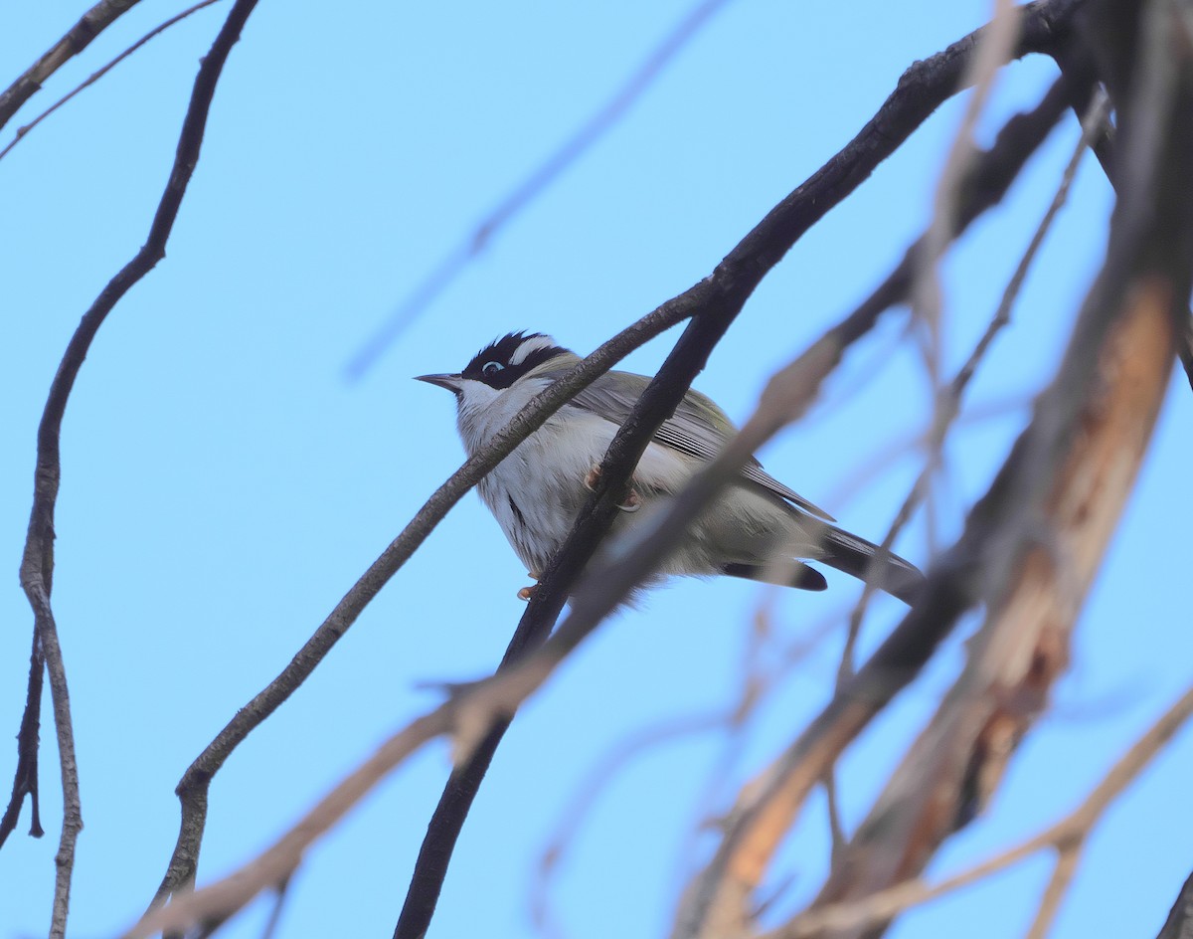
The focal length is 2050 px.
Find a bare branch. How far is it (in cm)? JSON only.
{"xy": [966, 372], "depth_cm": 42.2}
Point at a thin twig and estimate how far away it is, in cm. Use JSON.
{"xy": [374, 587], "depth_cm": 54.0}
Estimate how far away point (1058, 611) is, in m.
0.366
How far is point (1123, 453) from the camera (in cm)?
37.3
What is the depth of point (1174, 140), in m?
0.375
